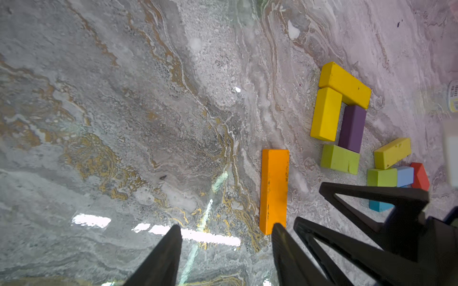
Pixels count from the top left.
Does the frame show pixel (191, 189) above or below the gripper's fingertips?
above
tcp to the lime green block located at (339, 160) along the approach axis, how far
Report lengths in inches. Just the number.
4.7
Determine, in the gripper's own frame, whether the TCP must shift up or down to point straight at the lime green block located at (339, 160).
down
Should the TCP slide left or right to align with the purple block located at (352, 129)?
right
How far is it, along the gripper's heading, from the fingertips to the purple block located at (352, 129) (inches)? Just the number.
5.8
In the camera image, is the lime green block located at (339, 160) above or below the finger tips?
above
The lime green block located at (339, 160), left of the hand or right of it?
right
